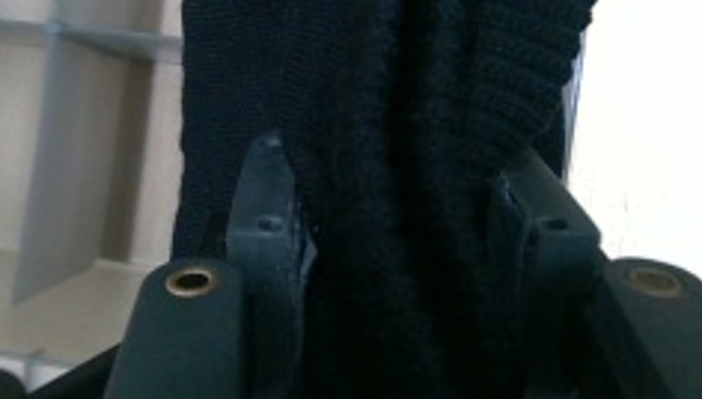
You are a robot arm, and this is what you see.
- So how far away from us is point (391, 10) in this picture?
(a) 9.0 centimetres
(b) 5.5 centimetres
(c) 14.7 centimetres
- (a) 9.0 centimetres
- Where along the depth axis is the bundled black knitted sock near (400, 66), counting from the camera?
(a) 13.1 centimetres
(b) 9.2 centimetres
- (b) 9.2 centimetres
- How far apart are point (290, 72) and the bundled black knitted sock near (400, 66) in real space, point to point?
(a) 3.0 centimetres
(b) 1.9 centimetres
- (b) 1.9 centimetres
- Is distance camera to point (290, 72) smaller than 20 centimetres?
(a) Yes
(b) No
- (a) Yes
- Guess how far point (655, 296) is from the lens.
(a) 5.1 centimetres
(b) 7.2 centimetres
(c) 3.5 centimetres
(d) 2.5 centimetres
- (b) 7.2 centimetres
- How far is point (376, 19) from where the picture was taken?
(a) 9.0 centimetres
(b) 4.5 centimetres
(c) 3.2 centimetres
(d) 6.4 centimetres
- (a) 9.0 centimetres
